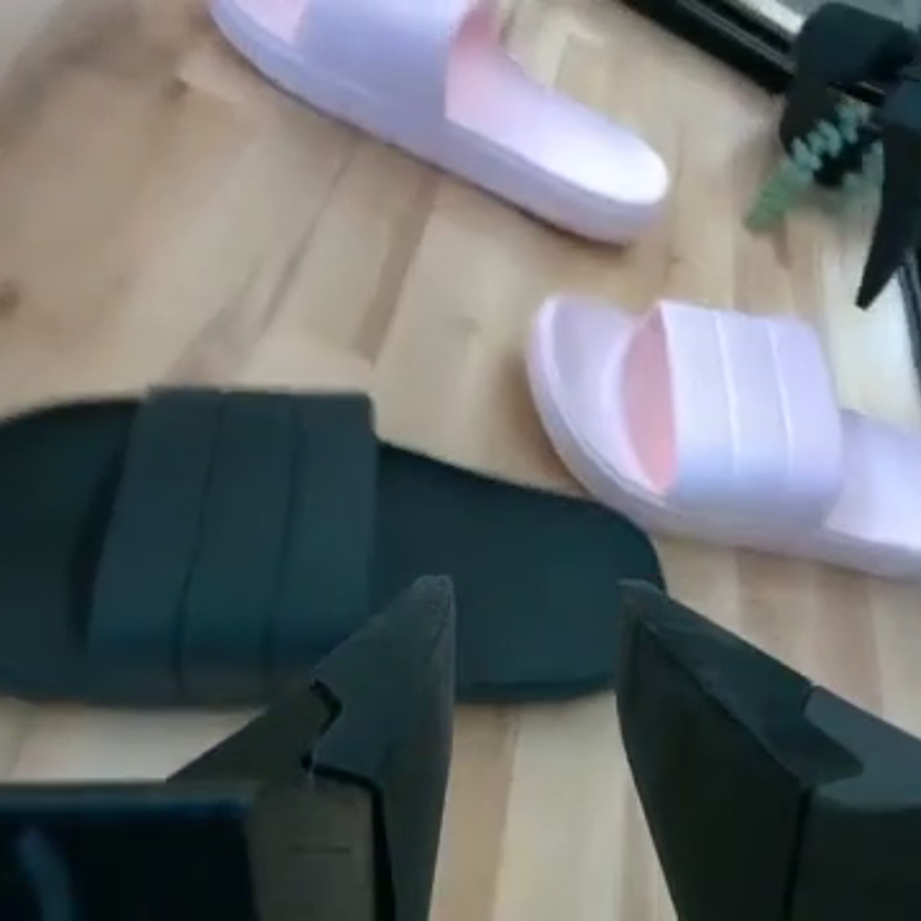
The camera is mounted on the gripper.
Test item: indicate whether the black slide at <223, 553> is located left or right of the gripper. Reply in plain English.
Relative to my fingers, the black slide at <223, 553> is on my left.

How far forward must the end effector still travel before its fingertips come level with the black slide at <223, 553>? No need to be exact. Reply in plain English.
The remaining forward travel before the fingers are even with the black slide at <223, 553> is 10 cm.

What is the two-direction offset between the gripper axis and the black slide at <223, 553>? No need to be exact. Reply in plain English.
The sideways and vertical offset from the gripper's axis to the black slide at <223, 553> is 7 cm to the left and 4 cm down.

